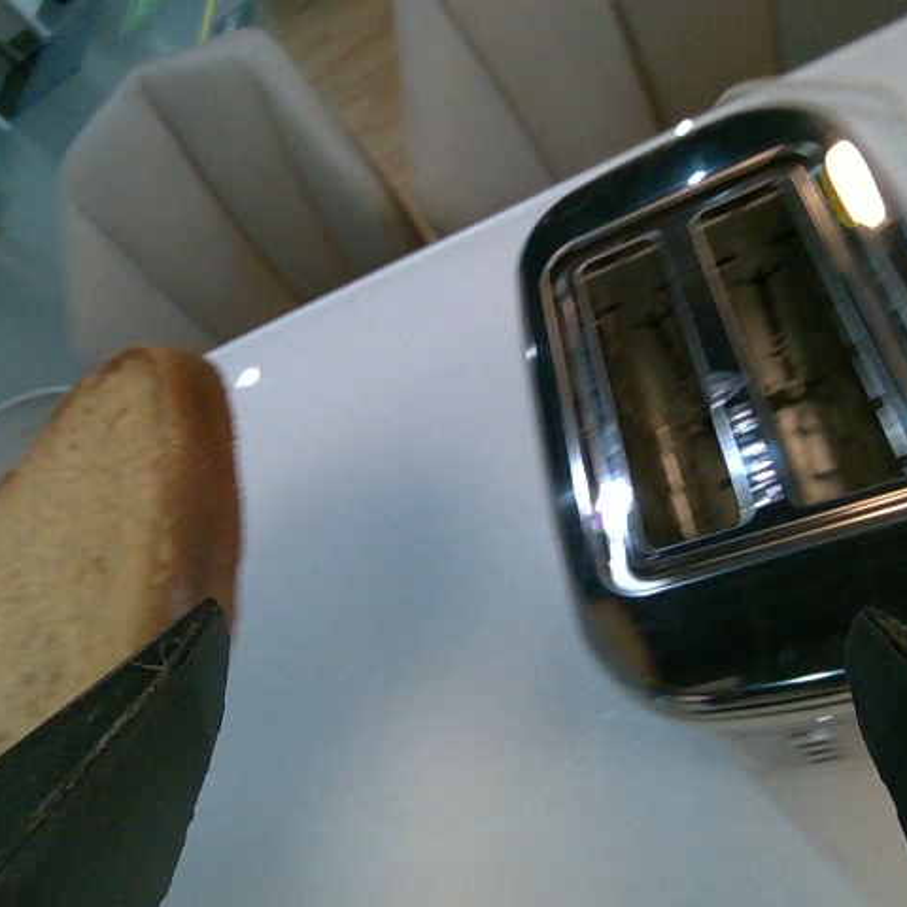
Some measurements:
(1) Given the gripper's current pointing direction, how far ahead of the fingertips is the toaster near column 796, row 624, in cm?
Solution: 9.3 cm.
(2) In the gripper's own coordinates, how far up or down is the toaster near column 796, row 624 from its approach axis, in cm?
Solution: Down by 8.3 cm.
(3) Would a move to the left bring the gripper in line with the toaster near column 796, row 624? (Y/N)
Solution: N.
